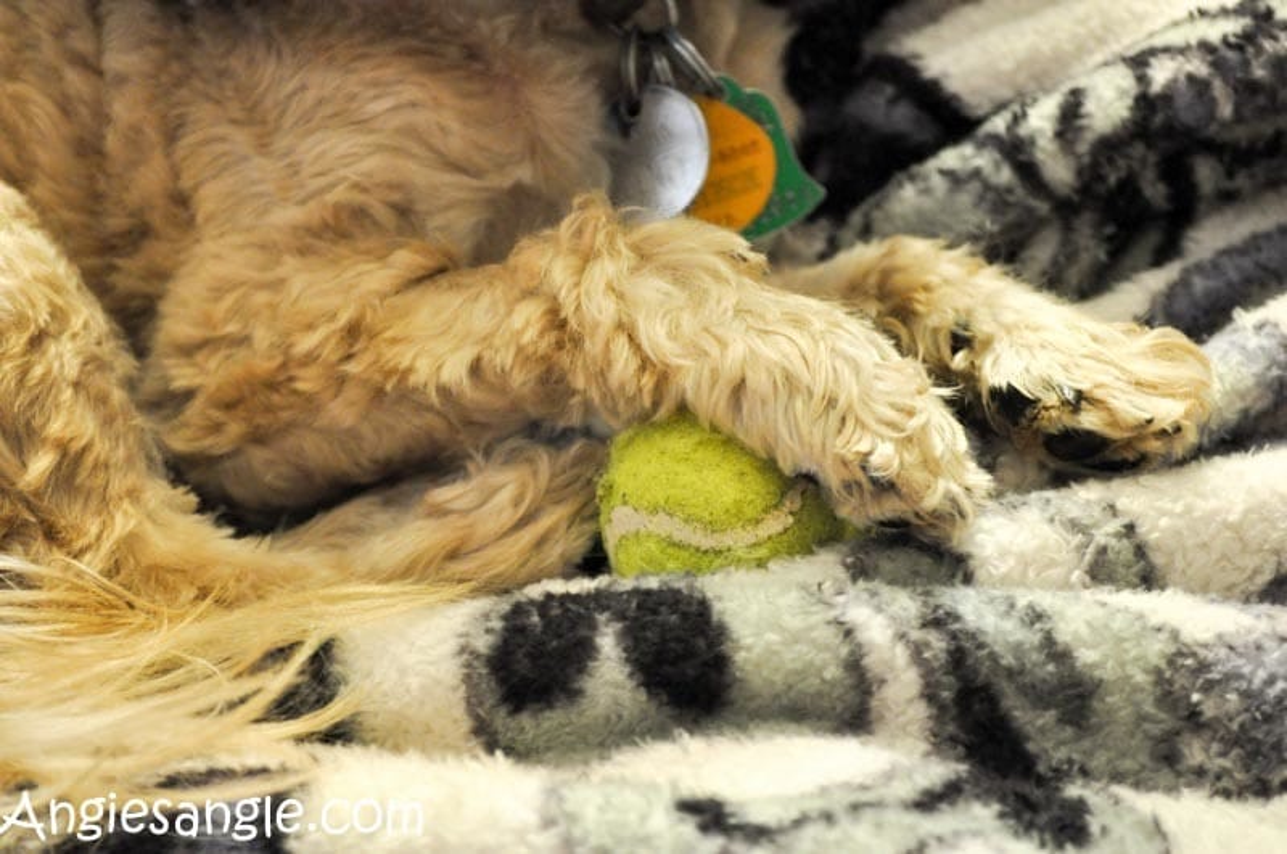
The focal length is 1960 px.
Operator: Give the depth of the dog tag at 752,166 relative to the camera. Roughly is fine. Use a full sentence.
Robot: The camera is separated from the dog tag at 752,166 by 54 cm.
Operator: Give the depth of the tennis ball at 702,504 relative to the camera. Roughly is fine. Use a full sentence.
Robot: The camera is separated from the tennis ball at 702,504 by 44 cm.
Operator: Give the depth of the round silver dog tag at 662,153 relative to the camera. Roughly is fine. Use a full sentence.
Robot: The camera is separated from the round silver dog tag at 662,153 by 53 cm.
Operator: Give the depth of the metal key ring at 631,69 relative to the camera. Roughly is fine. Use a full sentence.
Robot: The camera is separated from the metal key ring at 631,69 by 53 cm.
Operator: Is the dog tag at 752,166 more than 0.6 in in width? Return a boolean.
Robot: True
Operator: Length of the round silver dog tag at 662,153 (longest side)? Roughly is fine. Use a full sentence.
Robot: Taking its longest dimension, the round silver dog tag at 662,153 measures about 3 cm.
